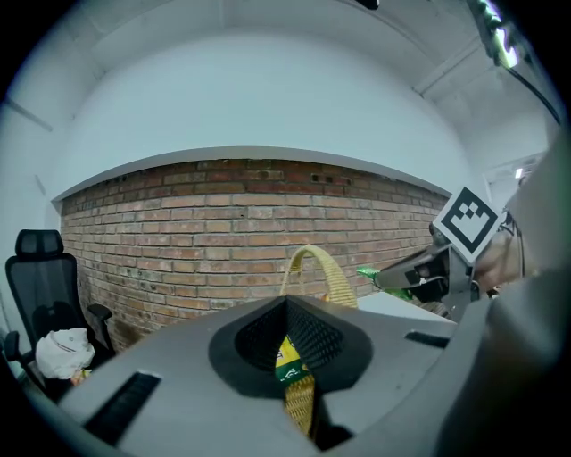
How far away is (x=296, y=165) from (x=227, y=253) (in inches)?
20.24

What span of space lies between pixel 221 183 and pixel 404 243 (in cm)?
112.7

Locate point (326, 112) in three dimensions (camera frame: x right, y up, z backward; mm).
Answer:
(201, 550, -499)

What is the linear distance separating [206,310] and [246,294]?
0.212 m

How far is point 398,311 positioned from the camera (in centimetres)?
44.3

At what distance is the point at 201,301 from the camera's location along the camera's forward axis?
0.518 metres

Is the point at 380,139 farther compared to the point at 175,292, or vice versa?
the point at 380,139

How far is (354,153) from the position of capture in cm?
51.0

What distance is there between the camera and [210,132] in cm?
41.8

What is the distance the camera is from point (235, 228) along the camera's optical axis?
0.562 meters

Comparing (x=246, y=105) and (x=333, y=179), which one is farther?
(x=333, y=179)

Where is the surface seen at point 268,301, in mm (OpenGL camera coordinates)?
(-12, -57, -98)

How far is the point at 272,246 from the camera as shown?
583 millimetres

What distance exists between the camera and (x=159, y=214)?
0.504 m

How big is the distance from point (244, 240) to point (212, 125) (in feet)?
1.624

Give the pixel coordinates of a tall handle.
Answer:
(317, 267)

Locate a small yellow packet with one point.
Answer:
[286, 354]

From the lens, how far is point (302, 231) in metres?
0.607

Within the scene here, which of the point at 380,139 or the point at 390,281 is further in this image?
the point at 380,139
